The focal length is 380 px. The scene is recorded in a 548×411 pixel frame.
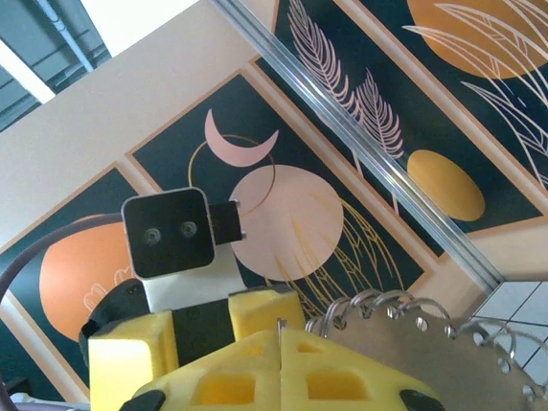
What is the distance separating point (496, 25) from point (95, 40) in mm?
3062

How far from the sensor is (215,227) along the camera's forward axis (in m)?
0.198

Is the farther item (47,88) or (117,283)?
(47,88)

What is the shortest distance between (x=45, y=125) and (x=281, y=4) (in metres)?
0.548

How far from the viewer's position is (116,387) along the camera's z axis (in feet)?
0.361

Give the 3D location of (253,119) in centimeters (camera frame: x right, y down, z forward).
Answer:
(-4.6, -19.3, 85.1)

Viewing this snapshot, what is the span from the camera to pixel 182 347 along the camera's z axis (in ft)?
0.569

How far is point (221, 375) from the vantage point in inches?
2.77

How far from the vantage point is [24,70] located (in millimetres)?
2104

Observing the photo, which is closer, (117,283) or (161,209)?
(161,209)

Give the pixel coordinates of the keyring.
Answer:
[436,360]

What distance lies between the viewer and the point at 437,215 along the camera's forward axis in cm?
81.6

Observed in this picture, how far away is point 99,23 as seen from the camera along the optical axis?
232.6 cm

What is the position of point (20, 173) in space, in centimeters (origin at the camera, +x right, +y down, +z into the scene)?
(-51.8, -6.5, 76.6)

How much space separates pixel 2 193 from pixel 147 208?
748 millimetres

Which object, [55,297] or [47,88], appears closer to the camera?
[55,297]

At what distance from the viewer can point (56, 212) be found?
76.3 cm

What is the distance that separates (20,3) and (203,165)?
258.0cm
